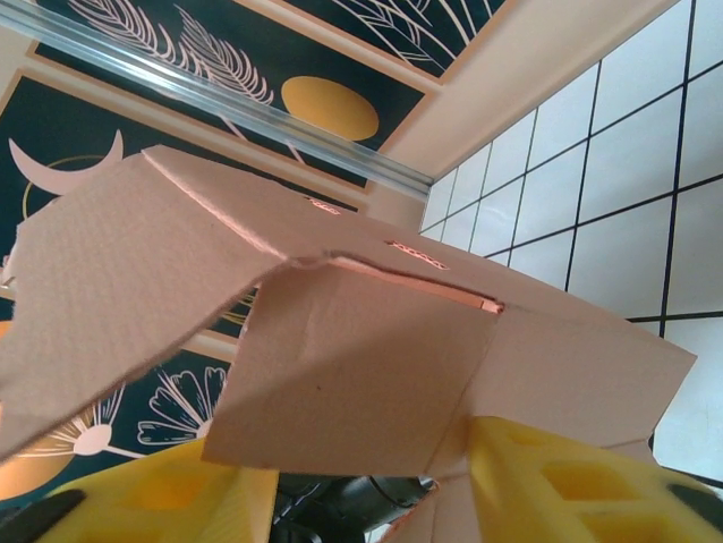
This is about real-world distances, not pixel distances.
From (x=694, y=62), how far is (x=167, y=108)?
2.520 ft

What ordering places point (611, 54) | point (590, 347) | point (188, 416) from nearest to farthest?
point (590, 347)
point (611, 54)
point (188, 416)

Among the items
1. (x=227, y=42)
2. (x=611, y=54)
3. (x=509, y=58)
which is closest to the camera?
(x=611, y=54)

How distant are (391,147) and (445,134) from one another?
0.411 ft

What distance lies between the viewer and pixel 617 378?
13.3 cm

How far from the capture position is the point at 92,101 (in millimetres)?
762

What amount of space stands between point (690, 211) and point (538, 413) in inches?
11.59

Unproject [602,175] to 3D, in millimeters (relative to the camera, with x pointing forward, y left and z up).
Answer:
(421, -227, 91)

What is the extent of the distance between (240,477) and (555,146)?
1.730 ft

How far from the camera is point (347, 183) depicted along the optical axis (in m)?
0.891

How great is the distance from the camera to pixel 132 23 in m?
0.704

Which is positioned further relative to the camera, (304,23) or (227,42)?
(227,42)

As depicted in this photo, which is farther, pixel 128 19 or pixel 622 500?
pixel 128 19

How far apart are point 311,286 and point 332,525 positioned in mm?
265

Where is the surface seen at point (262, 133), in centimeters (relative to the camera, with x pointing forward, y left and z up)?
(84.6, 18.7, 26.1)

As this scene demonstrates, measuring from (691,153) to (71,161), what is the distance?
0.840 meters

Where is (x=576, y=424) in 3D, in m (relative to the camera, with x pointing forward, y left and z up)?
(0.128, -0.062, -0.044)

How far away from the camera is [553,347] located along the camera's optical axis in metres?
0.104

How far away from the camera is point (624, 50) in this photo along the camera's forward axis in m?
0.449

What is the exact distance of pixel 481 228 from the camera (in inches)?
24.10

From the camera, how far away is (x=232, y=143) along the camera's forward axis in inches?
32.70

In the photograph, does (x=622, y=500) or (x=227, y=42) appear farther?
(x=227, y=42)

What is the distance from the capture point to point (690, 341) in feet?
0.947
